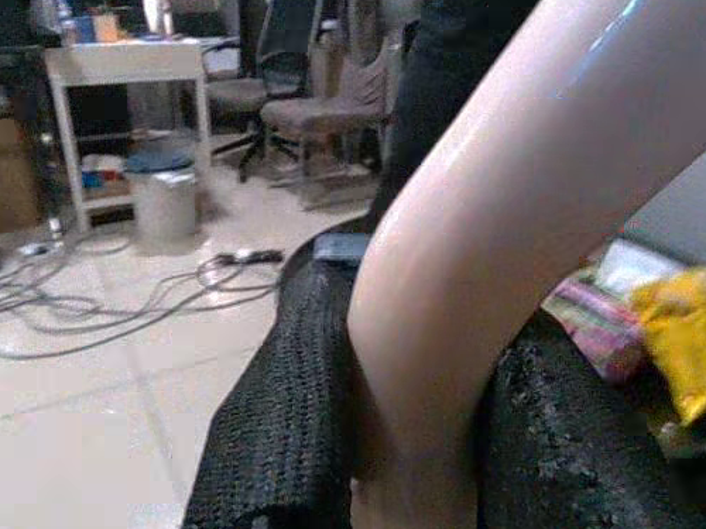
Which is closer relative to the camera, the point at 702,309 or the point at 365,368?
the point at 365,368

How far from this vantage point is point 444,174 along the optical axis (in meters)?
0.071

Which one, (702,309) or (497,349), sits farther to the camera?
(702,309)

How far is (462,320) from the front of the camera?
0.225ft

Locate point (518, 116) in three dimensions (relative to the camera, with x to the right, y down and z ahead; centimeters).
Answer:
(1.9, -1.7, 6.4)

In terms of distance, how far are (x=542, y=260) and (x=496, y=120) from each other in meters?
0.017

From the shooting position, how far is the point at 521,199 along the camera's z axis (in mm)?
64

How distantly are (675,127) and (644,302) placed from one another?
823 mm

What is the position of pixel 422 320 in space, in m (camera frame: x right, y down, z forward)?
(0.008, 0.007, 0.070)

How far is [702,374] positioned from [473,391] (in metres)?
0.761

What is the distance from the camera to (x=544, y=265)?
0.220 feet

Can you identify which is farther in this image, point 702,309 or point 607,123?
point 702,309

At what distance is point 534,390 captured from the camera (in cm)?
6.6

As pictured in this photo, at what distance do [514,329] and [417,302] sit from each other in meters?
0.013

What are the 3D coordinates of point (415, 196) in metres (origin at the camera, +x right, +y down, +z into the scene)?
(0.008, -0.009, 0.075)

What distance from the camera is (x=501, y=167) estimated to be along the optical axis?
0.213 feet

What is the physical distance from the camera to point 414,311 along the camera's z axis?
70mm

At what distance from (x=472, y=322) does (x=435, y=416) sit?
0.047 feet

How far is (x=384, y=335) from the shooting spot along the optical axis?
73 mm

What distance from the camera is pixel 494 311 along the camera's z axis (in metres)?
0.068

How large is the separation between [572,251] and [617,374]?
0.759 meters
